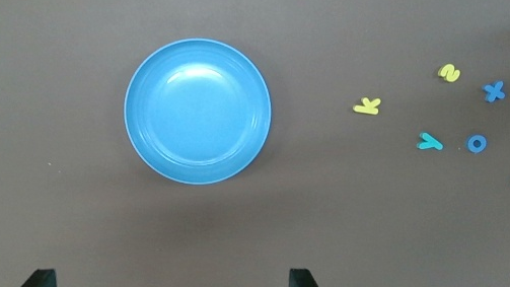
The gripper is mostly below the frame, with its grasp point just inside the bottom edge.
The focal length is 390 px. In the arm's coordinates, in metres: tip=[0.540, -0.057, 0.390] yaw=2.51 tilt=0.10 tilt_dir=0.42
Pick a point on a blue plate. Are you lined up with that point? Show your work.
Blue plate: at (198, 111)
Where the gripper would land: (204, 125)
Error right in the picture: about -0.009 m
Error up in the picture: about 0.021 m
Picture right, in the arm's axes = (cos(yaw), sin(yaw)) = (cos(2.51), sin(2.51)) = (-0.807, 0.590)
Picture up, in the arm's axes = (-sin(yaw), cos(yaw)) = (-0.590, -0.807)
Move = error right * picture right + error up * picture up = -0.009 * (-0.807, 0.590) + 0.021 * (-0.590, -0.807) = (-0.005, -0.022) m
New position = tip + move = (0.540, -0.057) + (-0.005, -0.022) = (0.535, -0.079) m
Distance to move = sqrt((-0.005)^2 + (-0.022)^2) = 0.023 m
Lined up (within 0.02 m)? 0.023 >= 0.02, so no
